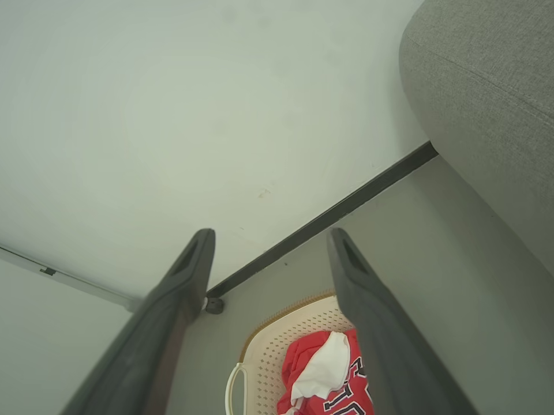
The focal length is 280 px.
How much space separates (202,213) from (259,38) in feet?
1.368

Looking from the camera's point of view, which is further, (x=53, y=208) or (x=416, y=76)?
(x=53, y=208)

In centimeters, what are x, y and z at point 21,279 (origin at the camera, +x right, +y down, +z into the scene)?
(-70.9, 19.8, 77.4)

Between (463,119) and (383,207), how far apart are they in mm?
389

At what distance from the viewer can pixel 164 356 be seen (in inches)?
2.78

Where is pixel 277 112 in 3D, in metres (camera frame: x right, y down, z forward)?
(0.003, -0.185, 0.572)

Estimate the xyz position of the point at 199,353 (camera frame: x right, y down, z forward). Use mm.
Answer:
(-247, 471, 892)

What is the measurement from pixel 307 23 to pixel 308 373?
0.603 meters

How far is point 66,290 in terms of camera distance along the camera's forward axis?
2.741 feet

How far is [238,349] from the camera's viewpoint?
778 millimetres

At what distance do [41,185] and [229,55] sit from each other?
21.15 inches

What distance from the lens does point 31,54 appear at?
49.0cm

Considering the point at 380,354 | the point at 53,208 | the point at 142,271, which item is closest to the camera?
the point at 380,354

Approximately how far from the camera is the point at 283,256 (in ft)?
2.780

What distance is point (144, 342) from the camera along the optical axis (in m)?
0.069

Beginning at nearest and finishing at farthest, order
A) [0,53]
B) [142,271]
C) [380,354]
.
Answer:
[380,354], [0,53], [142,271]

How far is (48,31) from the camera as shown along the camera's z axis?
1.547 ft

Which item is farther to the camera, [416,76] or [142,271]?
[142,271]

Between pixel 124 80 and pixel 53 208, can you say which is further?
pixel 53 208

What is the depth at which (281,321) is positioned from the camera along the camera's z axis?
1.769 ft

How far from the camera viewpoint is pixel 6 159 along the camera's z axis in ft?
2.036

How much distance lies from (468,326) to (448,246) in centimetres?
14.8

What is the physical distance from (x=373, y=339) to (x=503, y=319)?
1.560 ft
